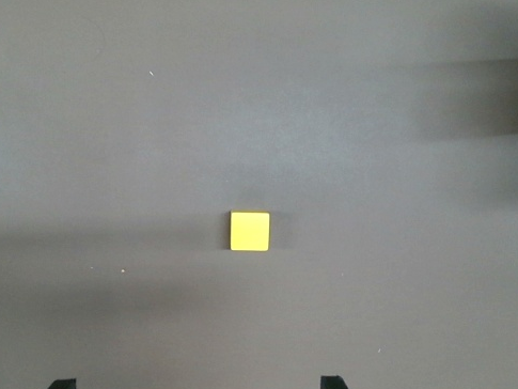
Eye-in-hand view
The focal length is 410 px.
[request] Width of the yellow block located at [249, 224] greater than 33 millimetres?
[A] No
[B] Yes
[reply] [B] Yes
